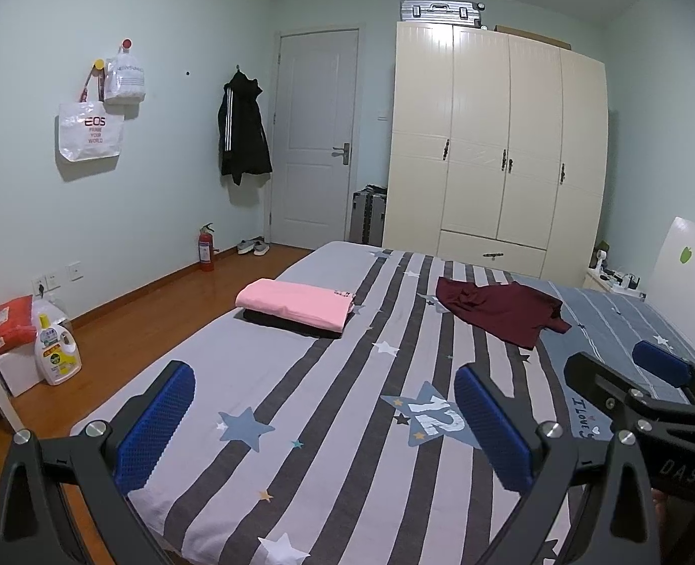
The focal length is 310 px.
In three-dimensional space, how far apart are the crumpled maroon shirt at (502, 311) and the bed at (334, 470)? Use centimeters.
Answer:
~77.1 centimeters
I need the depth offset of pixel (378, 35) relative to the crumpled maroon shirt at (502, 311), please. Use centimeters.
Answer:
I'd say 114.4 centimeters.
Report the point-to-point distance between pixel (148, 306) and pixel (378, 35). Use centimeters.
Answer:
280.1 centimeters or so.
How far do you reckon pixel (471, 200) is from pixel (569, 355)? Use centimeters.
Answer:
Straight line: 136.5 centimeters.
Tell me whether the bed at (334, 470) is closer to the camera than pixel (148, 306). (Y/N)
Answer:
Y
Does pixel (569, 355) appear deeper in the image than pixel (471, 200)? (Y/N)
Answer:
N
Estimate the camera's range to pixel (514, 372). Use centimeters.
Answer:
I'd estimate 66.5 centimeters.
How far from the camera would you say pixel (282, 446) is? Use centimeters.
Answer:
It's 39.3 centimeters away.
